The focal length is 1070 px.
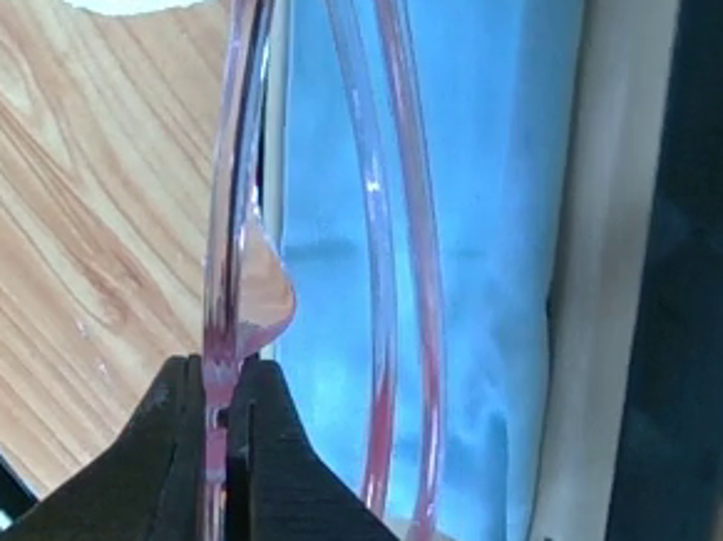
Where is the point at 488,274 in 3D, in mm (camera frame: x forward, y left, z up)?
(193, -22, -1)

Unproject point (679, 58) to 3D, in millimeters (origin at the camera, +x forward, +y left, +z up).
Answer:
(116, -34, 23)

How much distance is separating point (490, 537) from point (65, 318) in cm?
10.6

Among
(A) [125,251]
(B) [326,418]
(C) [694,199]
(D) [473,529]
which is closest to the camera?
(C) [694,199]

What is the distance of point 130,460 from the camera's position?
100 millimetres

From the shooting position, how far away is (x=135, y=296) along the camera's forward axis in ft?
0.765

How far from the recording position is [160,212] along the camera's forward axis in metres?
0.223

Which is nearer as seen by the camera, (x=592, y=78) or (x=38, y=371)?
(x=592, y=78)

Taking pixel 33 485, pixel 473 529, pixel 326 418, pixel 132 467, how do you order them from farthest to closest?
pixel 33 485
pixel 473 529
pixel 326 418
pixel 132 467

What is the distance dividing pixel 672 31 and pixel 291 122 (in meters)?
0.058

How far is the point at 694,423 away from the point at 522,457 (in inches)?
2.86

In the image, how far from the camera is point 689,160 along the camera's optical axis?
0.390 feet

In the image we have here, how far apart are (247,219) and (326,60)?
0.025 meters

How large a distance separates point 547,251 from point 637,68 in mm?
58

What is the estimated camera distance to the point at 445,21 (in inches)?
7.24

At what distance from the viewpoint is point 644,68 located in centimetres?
13.3

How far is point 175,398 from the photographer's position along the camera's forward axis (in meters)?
0.120

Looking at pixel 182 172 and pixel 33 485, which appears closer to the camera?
pixel 182 172

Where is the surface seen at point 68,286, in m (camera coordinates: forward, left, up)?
(0.237, 0.067, -0.004)

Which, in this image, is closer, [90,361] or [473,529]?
[473,529]

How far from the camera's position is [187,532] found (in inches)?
3.38

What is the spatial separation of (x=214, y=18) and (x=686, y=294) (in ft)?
0.378

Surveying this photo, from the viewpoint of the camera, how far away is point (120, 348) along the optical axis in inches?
9.46
